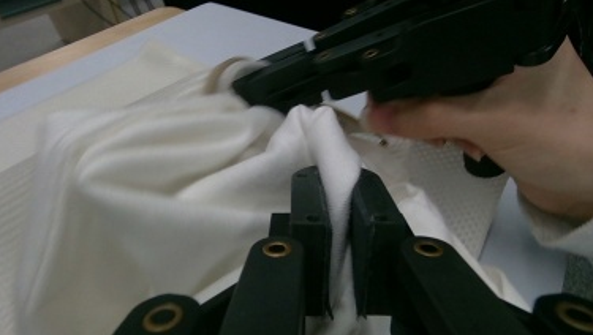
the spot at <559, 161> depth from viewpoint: 14 cm
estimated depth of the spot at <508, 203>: 24 cm
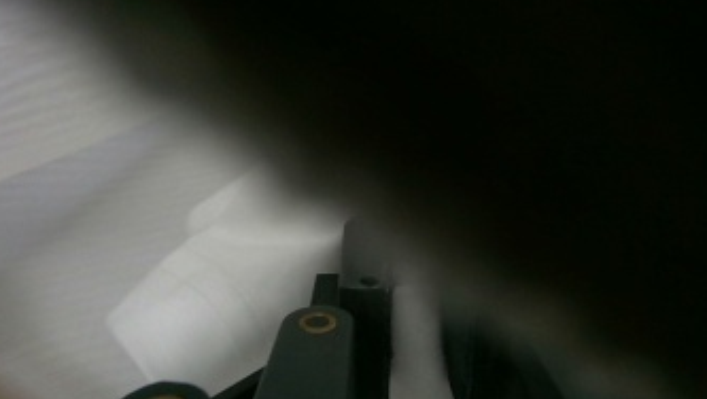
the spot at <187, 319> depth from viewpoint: 10 cm
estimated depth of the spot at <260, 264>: 11 cm
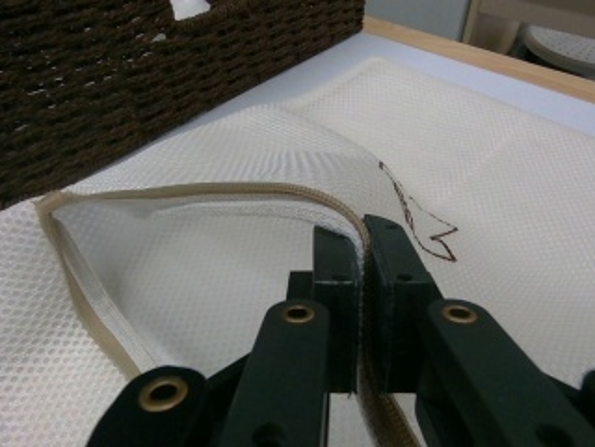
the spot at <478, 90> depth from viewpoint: 33 cm
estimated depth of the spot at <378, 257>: 9 cm
